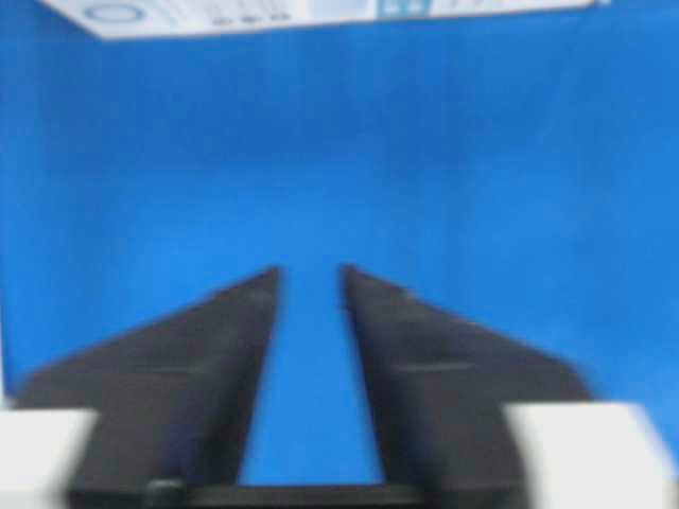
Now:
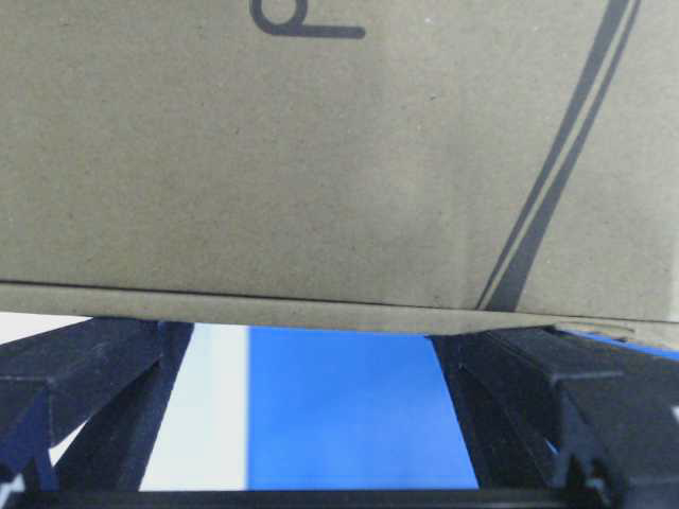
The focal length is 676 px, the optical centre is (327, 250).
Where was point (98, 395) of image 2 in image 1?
on the gripper
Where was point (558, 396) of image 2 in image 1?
on the gripper
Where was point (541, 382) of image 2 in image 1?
on the gripper
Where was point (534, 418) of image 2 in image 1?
on the gripper
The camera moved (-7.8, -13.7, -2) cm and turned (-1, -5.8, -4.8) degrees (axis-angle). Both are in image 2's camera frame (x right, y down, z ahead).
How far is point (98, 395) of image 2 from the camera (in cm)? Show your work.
Same point in image 1: it moves with the camera, so can't triangulate
Estimated depth ≈ 10.3 cm
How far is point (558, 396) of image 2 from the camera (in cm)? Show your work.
Same point in image 1: it moves with the camera, so can't triangulate
Estimated depth ≈ 8.9 cm
